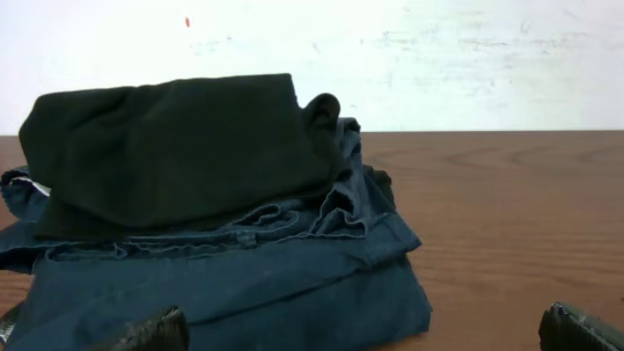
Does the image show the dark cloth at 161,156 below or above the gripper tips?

The dark cloth at 161,156 appears above the gripper tips in the image.

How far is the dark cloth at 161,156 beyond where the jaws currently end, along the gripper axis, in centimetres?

17.3 cm in the pointing direction.

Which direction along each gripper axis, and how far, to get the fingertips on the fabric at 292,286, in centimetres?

The fingertips will meet the fabric at 292,286 after a gripper-frame move of 4.4 cm left, 8.1 cm down and 10.8 cm forward.

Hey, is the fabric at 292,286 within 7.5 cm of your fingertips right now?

No

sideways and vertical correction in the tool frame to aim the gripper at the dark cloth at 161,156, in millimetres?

The gripper should go 142 mm left and 21 mm down.

